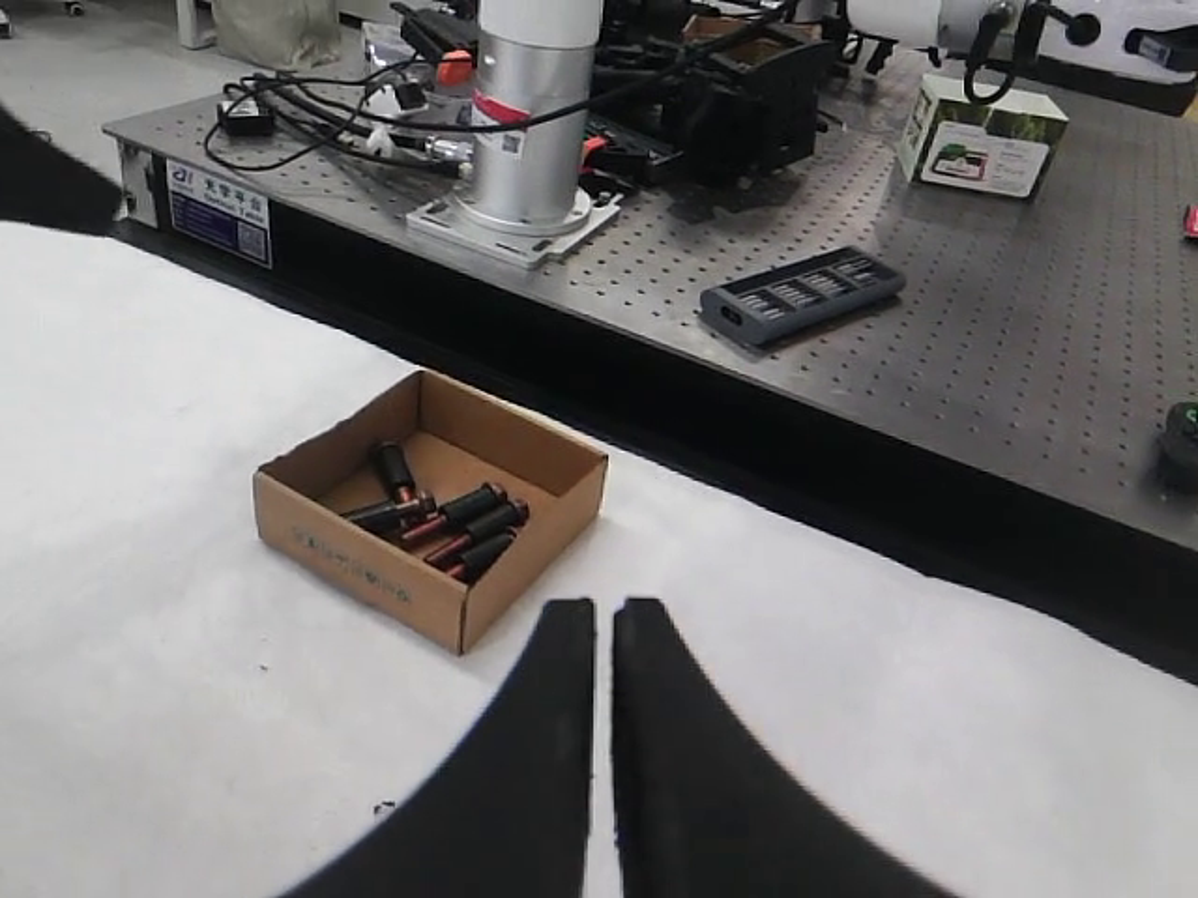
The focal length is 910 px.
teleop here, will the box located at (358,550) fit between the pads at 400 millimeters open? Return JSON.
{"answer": true}
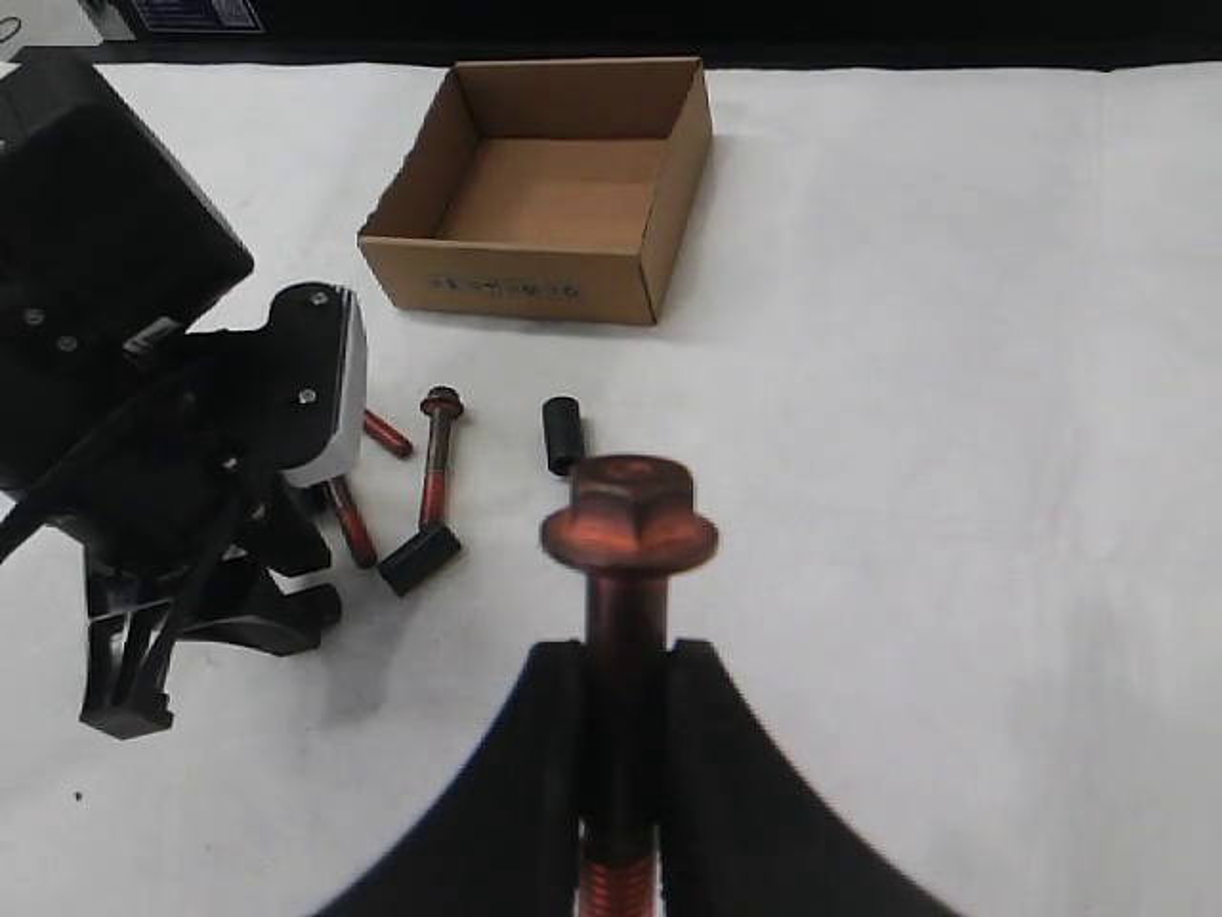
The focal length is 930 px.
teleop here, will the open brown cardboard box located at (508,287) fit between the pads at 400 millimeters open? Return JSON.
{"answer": true}
